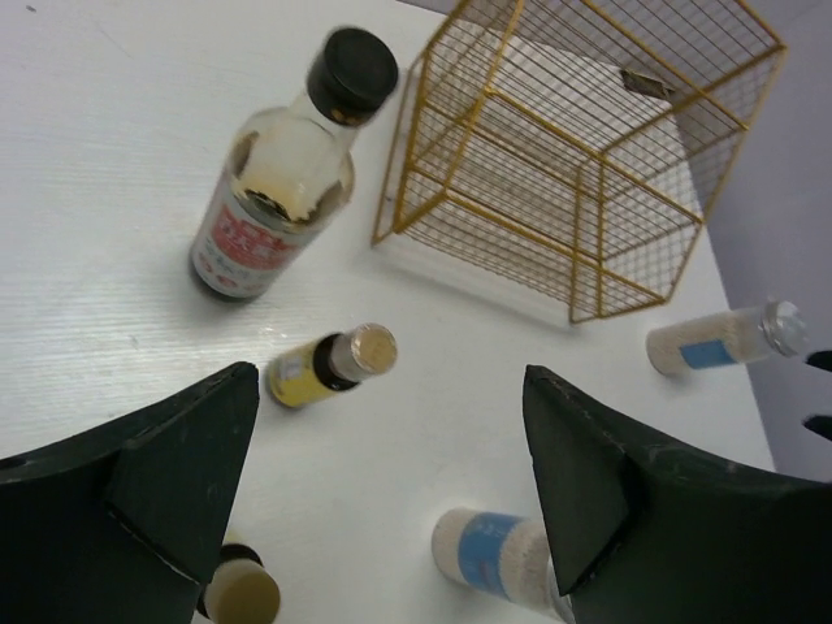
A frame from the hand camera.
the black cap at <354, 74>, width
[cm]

2.9

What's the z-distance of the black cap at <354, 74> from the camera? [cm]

18.8

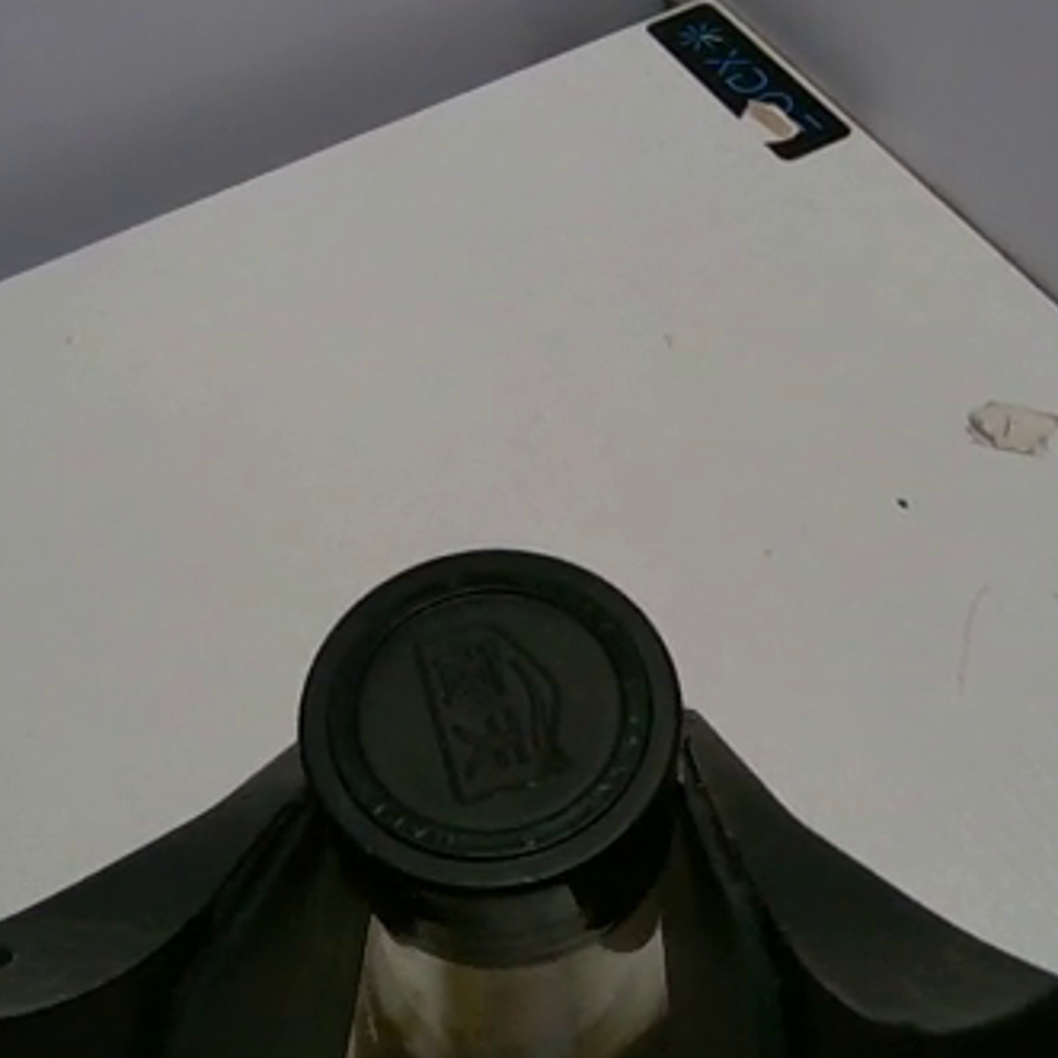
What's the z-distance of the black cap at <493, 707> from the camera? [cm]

11.6

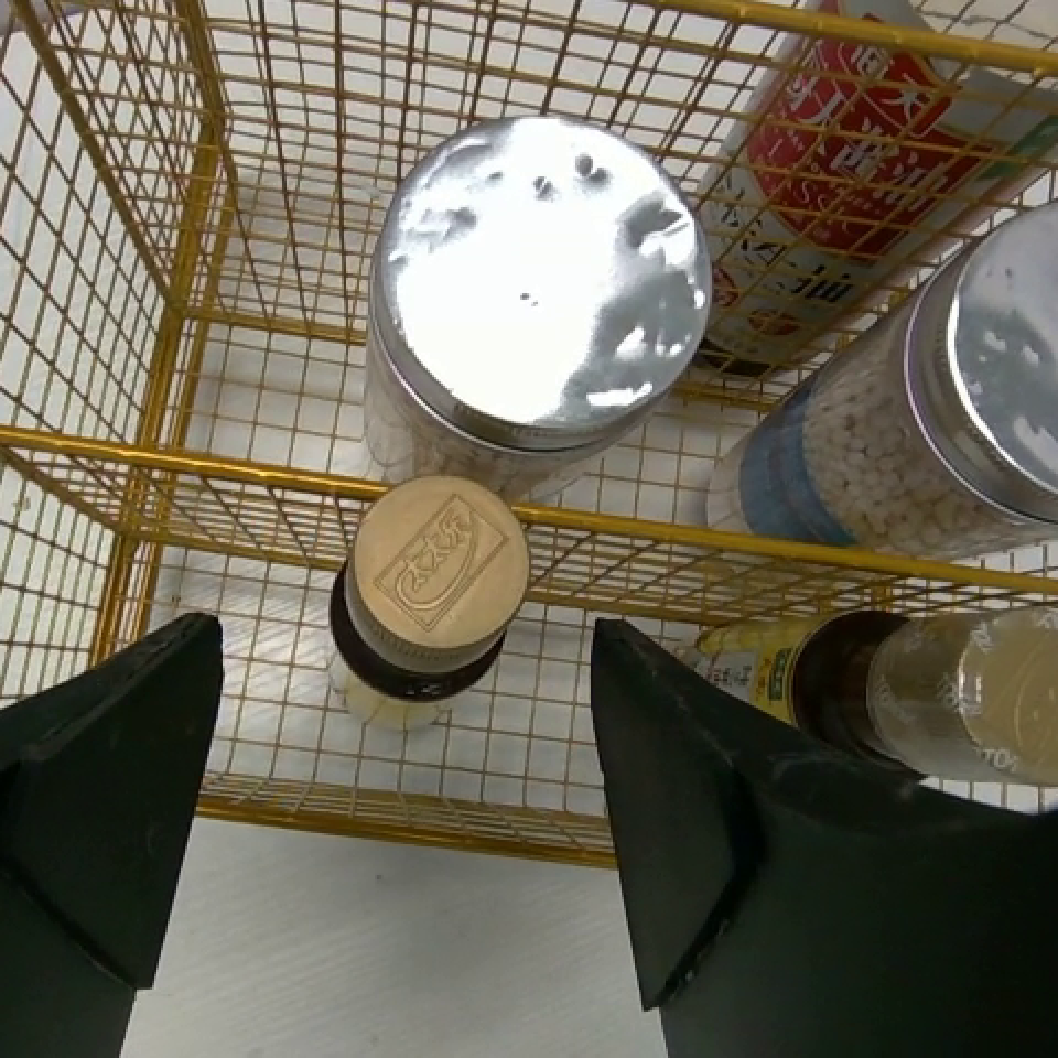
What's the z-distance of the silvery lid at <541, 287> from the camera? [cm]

14.4

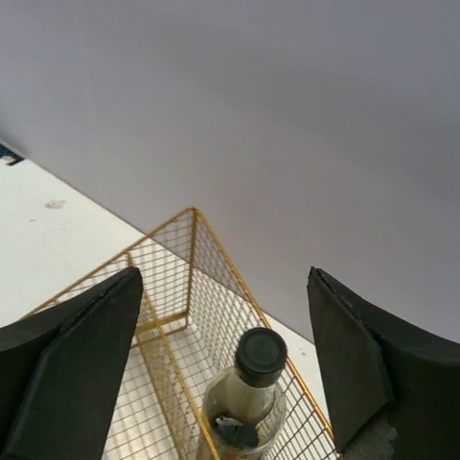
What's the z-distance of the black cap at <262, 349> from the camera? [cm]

22.8

